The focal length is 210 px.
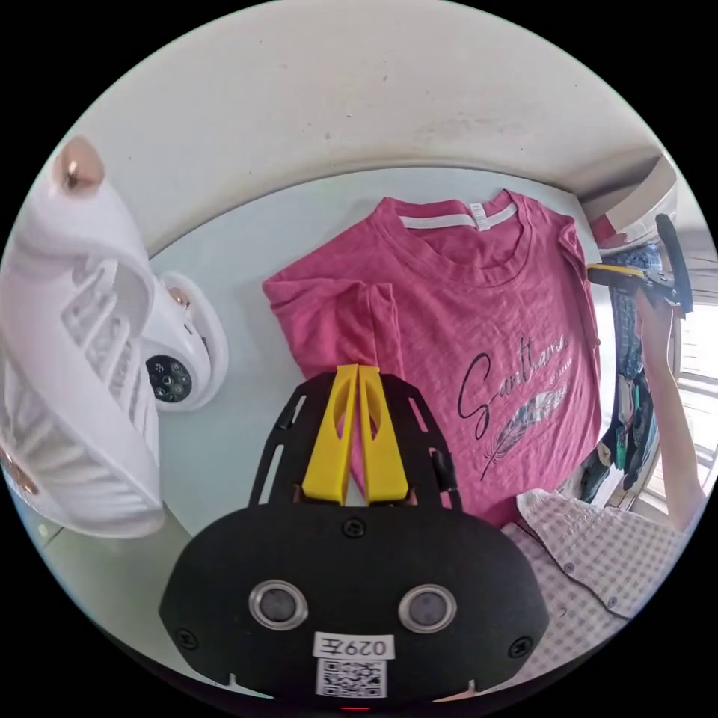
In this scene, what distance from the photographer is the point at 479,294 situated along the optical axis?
233mm

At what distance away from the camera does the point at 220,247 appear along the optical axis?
0.190m

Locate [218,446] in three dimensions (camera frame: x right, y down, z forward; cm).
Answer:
(-18.7, 10.4, 22.0)

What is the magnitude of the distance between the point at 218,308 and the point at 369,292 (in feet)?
0.558

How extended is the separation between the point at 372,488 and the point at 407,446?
0.021 meters

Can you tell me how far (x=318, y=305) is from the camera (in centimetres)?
20.1

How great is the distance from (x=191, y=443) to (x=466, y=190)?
515 millimetres

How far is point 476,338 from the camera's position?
0.786 feet

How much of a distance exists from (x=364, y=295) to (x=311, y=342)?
0.231 feet

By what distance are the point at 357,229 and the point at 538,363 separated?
0.317m

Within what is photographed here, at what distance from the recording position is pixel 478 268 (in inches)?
8.95

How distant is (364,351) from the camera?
0.205m

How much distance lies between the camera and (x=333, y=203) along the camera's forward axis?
0.199m

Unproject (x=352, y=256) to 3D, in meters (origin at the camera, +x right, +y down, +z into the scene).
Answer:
(-0.012, -0.117, 0.209)

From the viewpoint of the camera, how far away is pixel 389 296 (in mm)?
208

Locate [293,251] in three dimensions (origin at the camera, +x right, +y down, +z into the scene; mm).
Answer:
(-77, -124, 202)

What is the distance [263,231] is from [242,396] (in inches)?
7.47

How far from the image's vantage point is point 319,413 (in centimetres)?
8.8
